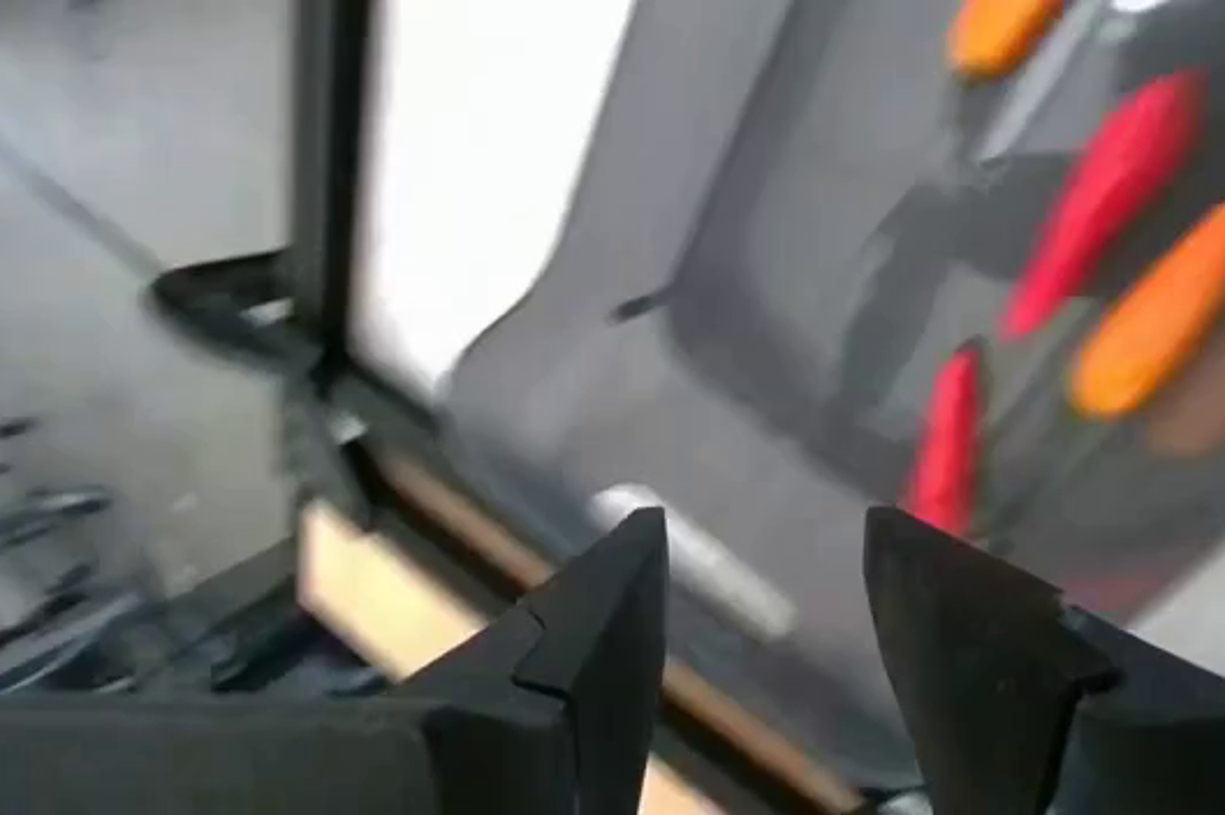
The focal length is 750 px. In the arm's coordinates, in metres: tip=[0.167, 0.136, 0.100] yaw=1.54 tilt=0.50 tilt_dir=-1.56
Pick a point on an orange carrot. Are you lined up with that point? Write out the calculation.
Orange carrot: at (1152, 327)
Going straight down, the gripper lands at: (937, 363)
Offset right in the picture: about 0.047 m
Offset up in the picture: about 0.018 m
Picture right, in the arm's axes = (cos(yaw), sin(yaw)) = (cos(1.54), sin(1.54)) = (0.031, 1.000)
Picture up, in the arm's axes = (-sin(yaw), cos(yaw)) = (-1.000, 0.031)
Move = offset right * picture right + offset up * picture up = 0.047 * (0.031, 1.000) + 0.018 * (-1.000, 0.031) = (-0.017, 0.048) m
Goal = tip + move = (0.167, 0.136) + (-0.017, 0.048) = (0.150, 0.184) m
Length of the move = sqrt((-0.017)^2 + 0.048^2) = 0.051 m
Lined up (within 0.02 m)? 0.051 >= 0.02, so no
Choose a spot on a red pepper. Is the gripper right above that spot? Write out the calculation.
Red pepper: at (1138, 149)
Going straight down, the gripper lands at: (937, 363)
Offset right in the picture: about 0.038 m
Offset up in the picture: about 0.055 m
Picture right, in the arm's axes = (cos(yaw), sin(yaw)) = (cos(1.54), sin(1.54)) = (0.031, 1.000)
Picture up, in the arm's axes = (-sin(yaw), cos(yaw)) = (-1.000, 0.031)
Move = offset right * picture right + offset up * picture up = 0.038 * (0.031, 1.000) + 0.055 * (-1.000, 0.031) = (-0.054, 0.040) m
Goal = tip + move = (0.167, 0.136) + (-0.054, 0.040) = (0.113, 0.176) m
Length of the move = sqrt((-0.054)^2 + 0.040^2) = 0.067 m
Lined up (within 0.02 m)? 0.067 >= 0.02, so no
